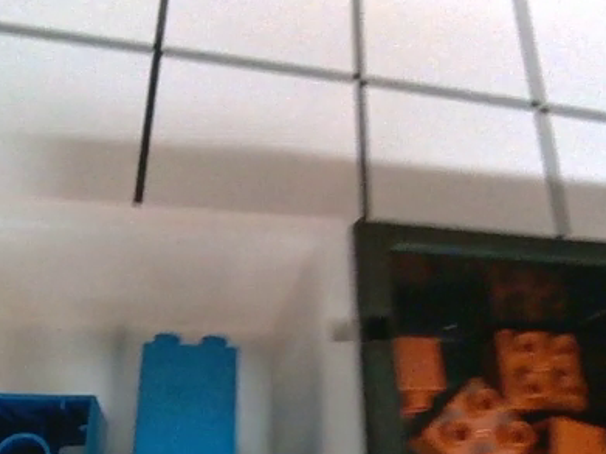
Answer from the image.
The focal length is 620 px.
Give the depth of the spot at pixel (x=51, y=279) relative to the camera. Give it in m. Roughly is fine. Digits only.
0.19
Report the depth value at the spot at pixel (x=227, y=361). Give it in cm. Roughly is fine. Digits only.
20
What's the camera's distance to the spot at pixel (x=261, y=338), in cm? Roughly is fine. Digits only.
23
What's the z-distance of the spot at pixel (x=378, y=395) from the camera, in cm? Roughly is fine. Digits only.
16
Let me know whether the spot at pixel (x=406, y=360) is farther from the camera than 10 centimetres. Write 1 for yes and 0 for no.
1
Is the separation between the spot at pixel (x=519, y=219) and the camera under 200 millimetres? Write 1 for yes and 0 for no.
0
